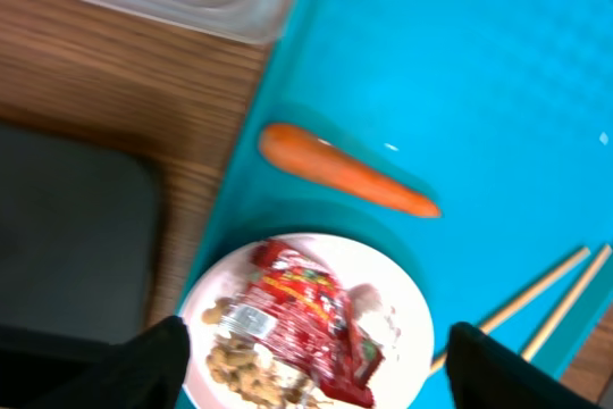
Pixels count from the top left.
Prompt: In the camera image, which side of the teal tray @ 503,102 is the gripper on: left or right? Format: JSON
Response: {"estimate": "left"}

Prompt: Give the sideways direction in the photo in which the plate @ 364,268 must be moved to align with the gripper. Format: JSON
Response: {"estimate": "left"}

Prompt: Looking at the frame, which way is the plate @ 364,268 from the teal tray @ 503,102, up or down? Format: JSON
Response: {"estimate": "down"}

